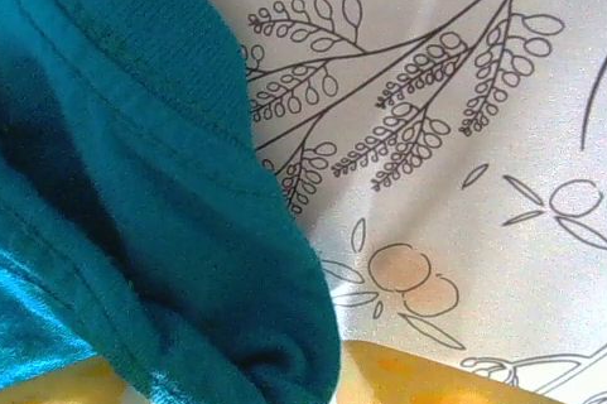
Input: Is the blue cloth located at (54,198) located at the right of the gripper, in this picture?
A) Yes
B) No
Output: B
